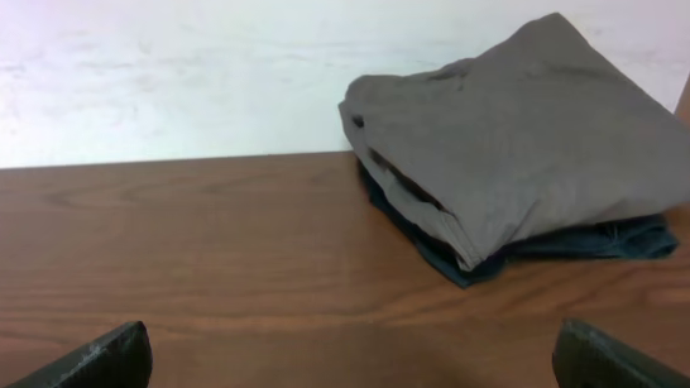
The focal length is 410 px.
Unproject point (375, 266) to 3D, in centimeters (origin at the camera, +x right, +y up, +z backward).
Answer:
(3.0, -6.9, -39.0)

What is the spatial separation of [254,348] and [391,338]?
10.4 cm

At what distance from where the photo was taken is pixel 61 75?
0.554m

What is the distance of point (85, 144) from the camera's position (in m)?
0.603

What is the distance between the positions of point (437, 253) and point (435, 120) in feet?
0.419

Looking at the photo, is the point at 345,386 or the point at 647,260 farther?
the point at 647,260

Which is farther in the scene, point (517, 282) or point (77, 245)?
point (77, 245)

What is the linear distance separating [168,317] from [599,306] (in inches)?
14.12

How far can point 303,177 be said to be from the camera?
55.6 cm

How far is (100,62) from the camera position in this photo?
54.9 cm

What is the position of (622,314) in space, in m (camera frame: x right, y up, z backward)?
(0.227, -0.098, -0.327)

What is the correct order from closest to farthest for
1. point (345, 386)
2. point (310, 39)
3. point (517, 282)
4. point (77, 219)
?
point (345, 386), point (517, 282), point (77, 219), point (310, 39)

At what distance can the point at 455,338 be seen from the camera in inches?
12.26

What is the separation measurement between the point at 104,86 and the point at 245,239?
32.5 cm

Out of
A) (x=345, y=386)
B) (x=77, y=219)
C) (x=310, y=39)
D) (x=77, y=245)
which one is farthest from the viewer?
(x=310, y=39)

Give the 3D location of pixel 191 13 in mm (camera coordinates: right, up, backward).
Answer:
(-195, 230, -526)

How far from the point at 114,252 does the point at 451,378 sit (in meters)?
0.348

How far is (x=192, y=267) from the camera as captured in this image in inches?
15.51

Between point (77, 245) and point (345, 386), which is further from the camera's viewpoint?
point (77, 245)

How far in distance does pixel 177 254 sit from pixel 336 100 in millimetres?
308

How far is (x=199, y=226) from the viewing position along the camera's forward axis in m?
0.456

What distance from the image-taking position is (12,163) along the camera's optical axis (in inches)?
24.05

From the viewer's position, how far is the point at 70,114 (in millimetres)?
580
